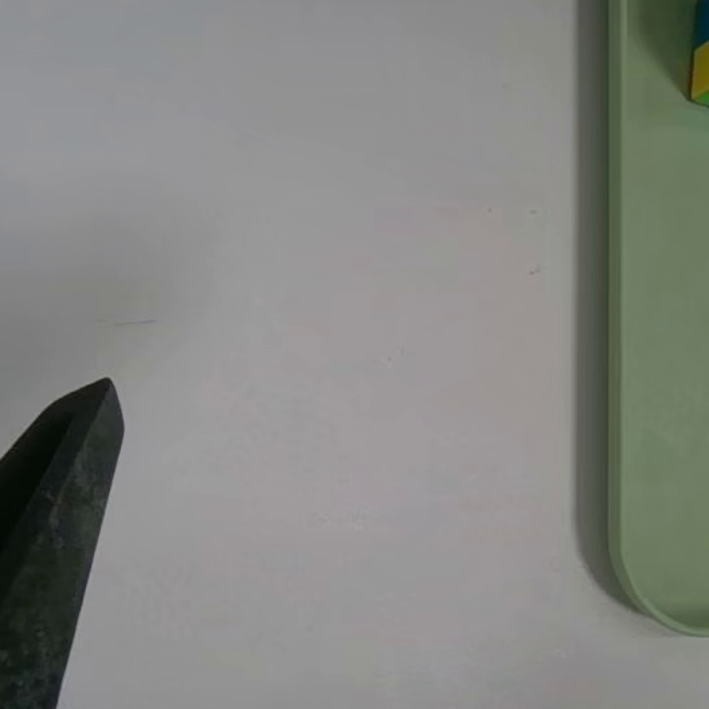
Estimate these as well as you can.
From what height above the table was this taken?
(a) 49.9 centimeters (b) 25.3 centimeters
b
